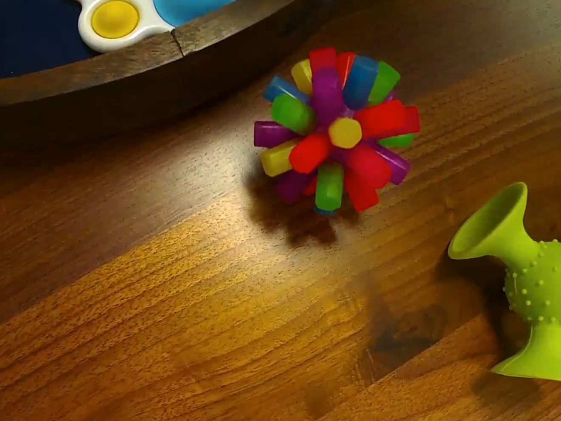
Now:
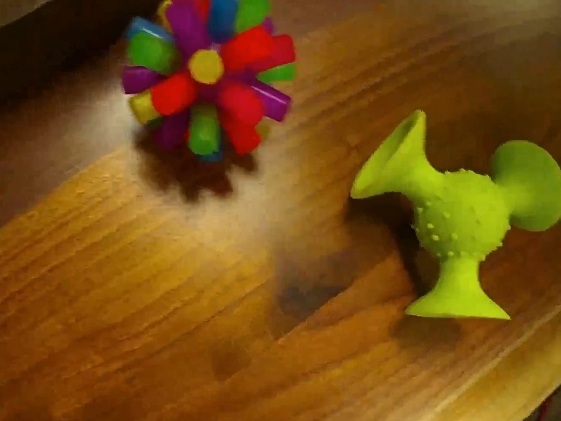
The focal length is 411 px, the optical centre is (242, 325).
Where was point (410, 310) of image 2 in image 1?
[497, 369]
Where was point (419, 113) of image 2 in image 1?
[521, 185]
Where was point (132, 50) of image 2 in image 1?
[272, 110]
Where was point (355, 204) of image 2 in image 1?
[451, 263]
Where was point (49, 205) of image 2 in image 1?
[165, 240]
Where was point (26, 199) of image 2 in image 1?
[143, 232]
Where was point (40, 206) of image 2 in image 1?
[156, 240]
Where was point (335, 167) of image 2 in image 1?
[432, 225]
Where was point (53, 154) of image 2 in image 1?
[172, 193]
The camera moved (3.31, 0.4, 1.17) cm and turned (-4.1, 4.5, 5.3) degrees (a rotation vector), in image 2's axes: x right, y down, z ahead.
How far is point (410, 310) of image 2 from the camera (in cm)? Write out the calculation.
In image 1: (497, 369)
Lens distortion: too large to triangulate
Estimated depth ≈ 19.9 cm
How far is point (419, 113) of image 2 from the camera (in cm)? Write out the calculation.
In image 1: (521, 185)
Lens distortion: too large to triangulate
Estimated depth ≈ 17.7 cm
